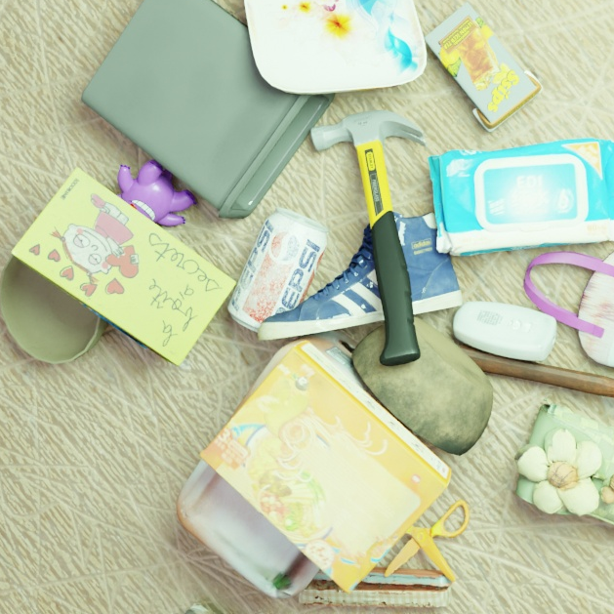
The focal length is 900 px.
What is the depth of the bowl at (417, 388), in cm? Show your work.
Edge pixels: (369, 333), (480, 437)
Real size across the line of sight ≈ 16.2 cm
Apparent size = √((480 − 369)² + (437 − 333)²) = 152 px
Distance from the camera = focal length × real size ÷ apparent size = 900 × 16.2 ÷ 152 = 95.9 cm
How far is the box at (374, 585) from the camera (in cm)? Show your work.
Edge pixels: (298, 594), (449, 593)
Real size across the line of sight ≈ 17.8 cm
Apparent size = √((449 − 298)² + (594 − 593)²) = 151 px
Distance from the camera = focal length × real size ÷ apparent size = 900 × 17.8 ÷ 151 = 106.1 cm
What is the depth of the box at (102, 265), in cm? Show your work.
Edge pixels: (21, 237), (185, 357)
Real size across the line of sight ≈ 23.0 cm
Apparent size = √((185 − 21)² + (357 − 237)²) = 203 px
Distance from the camera = focal length × real size ÷ apparent size = 900 × 23.0 ÷ 203 = 102.0 cm
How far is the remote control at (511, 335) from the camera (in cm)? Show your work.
Edge pixels: (453, 318), (555, 340)
Real size across the line of sight ≈ 11.6 cm
Apparent size = √((555 − 453)² + (340 − 318)²) = 104 px
Distance from the camera = focal length × real size ÷ apparent size = 900 × 11.6 ÷ 104 = 100.4 cm
